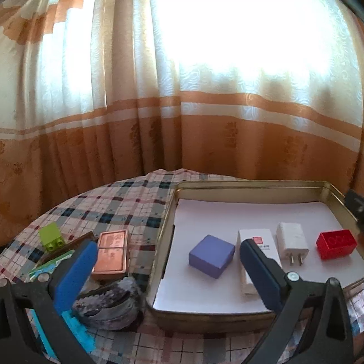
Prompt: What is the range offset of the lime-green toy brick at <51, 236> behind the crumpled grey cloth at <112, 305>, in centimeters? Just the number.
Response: 6.9

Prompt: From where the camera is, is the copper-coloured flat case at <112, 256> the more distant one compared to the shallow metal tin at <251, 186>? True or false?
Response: False.

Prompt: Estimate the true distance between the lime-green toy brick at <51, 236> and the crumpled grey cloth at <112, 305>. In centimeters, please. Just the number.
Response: 14.1

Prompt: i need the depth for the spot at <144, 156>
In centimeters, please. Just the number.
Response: 57.7

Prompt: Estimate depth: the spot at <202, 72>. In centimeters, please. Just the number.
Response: 39.3

